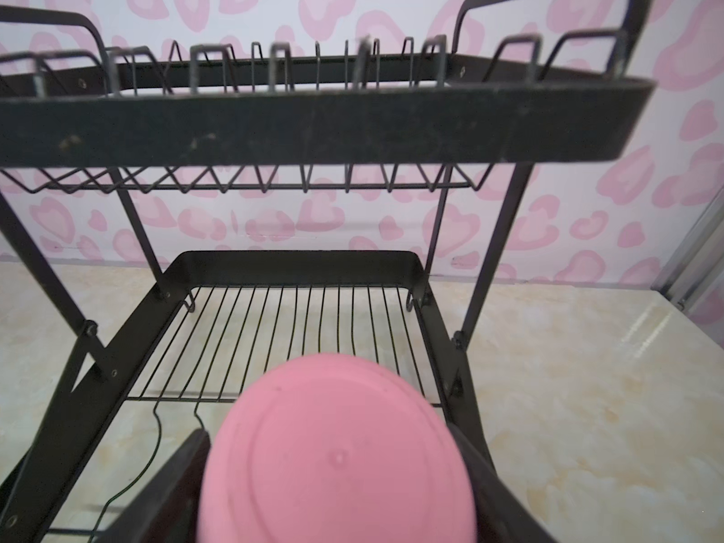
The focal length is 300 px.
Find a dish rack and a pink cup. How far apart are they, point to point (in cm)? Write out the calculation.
Dish rack: pixel (78, 123), depth ~ 8.8 cm
Pink cup: pixel (335, 460), depth ~ 6.7 cm
Gap across the image ~ 10.8 cm
Depth gap = 8.8 - 6.7 = 2.1 cm
Straight-line distance = sqrt(gap across the image**2 + depth gap**2) = sqrt(10.8**2 + 2.1**2) = 11.0 cm
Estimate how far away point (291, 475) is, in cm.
6.5
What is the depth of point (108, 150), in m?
0.091
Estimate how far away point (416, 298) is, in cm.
33.6
